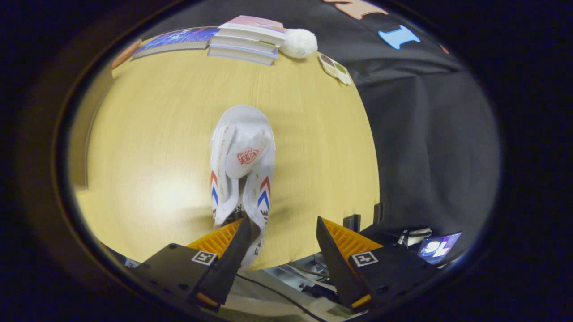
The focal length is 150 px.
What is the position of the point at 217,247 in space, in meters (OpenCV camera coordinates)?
(-0.052, 0.068, 0.081)

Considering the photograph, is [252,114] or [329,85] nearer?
[252,114]

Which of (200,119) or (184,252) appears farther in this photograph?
(200,119)

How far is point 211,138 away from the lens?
0.196 m

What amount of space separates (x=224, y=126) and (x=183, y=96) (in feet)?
0.406

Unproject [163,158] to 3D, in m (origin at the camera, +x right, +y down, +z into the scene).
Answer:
(-0.177, -0.013, 0.150)

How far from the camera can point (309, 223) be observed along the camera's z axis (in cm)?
26.0

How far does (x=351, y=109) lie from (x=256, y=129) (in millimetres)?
410

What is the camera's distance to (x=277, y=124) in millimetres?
267

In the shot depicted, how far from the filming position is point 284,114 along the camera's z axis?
28.1cm

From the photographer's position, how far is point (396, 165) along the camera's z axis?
2.374 ft

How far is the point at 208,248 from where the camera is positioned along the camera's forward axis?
0.257ft

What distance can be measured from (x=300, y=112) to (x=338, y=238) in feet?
0.957

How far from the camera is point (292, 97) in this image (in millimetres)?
306

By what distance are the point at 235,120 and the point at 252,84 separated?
0.143m

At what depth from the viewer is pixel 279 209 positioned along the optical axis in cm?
23.2

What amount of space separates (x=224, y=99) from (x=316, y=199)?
276 mm

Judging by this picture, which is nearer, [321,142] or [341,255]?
[341,255]

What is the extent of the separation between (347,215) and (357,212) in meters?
0.048

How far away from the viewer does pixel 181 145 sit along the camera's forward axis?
168 mm

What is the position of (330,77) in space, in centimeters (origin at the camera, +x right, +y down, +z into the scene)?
(15.2, -37.7, 43.3)

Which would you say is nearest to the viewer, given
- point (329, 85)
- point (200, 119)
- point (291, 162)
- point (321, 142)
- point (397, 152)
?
point (200, 119)

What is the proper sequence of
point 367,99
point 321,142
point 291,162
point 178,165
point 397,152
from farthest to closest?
point 367,99 → point 397,152 → point 321,142 → point 291,162 → point 178,165
